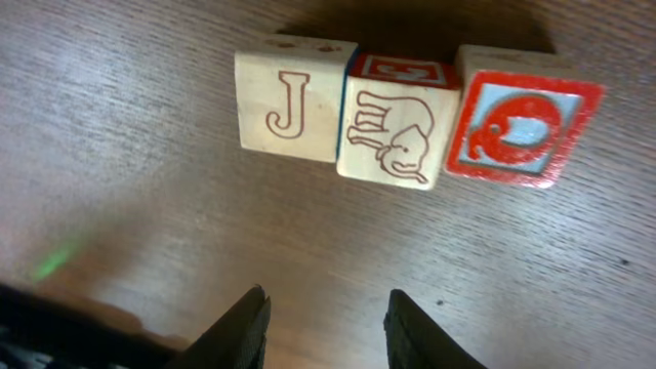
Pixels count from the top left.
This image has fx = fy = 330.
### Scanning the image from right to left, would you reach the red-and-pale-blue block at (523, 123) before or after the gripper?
before

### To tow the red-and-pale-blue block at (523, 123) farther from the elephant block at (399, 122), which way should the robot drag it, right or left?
right

